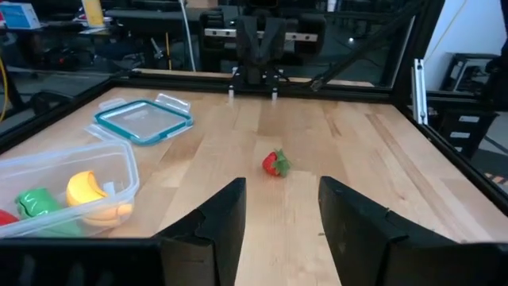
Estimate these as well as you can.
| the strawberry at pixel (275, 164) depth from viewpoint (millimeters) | 360 |
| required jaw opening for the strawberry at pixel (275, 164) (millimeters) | 37 |
